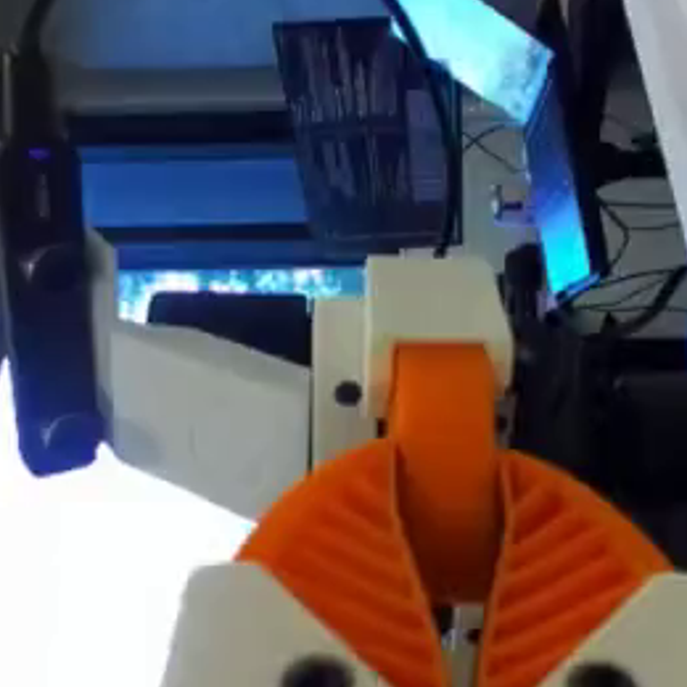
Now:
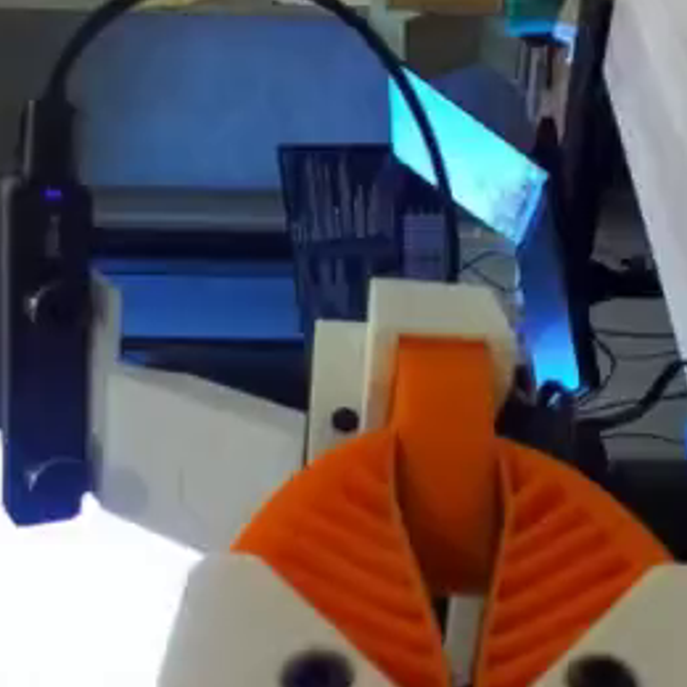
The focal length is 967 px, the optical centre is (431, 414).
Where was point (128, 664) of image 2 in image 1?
[157, 552]
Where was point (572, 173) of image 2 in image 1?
[578, 47]
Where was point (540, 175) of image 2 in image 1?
[544, 52]
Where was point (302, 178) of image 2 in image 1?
[299, 57]
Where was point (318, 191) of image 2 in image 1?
[316, 71]
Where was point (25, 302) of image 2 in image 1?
[21, 264]
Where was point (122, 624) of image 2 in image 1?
[149, 515]
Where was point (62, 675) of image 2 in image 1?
[95, 565]
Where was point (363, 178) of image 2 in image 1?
[362, 55]
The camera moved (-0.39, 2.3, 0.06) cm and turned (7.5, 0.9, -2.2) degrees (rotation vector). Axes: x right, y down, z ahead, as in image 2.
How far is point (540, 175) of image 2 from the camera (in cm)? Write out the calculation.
Same point in image 1: (544, 52)
Lens distortion: small
With the camera's turn undone = (544, 52) rotated by (-7.5, -0.9, 2.2) degrees = (535, 195)
Disparity in y = 195 - 175 = 20 px
Pixels from centre = 195 - 414 = -219 px
Depth = (focal length * move down - pixels from centre * move ahead) / disparity = (967 * 2.3 - (-219) * 0.06) / 20 = (2224.1 - (-13.14)) / 20 = 2237.24 / 20 = 111.9 cm
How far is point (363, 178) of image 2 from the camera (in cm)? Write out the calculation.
Same point in image 1: (362, 55)
Lens distortion: small
With the camera's turn undone = (362, 55) rotated by (-7.5, -0.9, 2.2) degrees = (361, 190)
Disparity in y = 190 - 178 = 12 px
Pixels from centre = 190 - 414 = -224 px
Depth = (focal length * move down - pixels from centre * move ahead) / disparity = (967 * 2.3 - (-224) * 0.06) / 12 = (2224.1 - (-13.44)) / 12 = 2237.54 / 12 = 186.5 cm
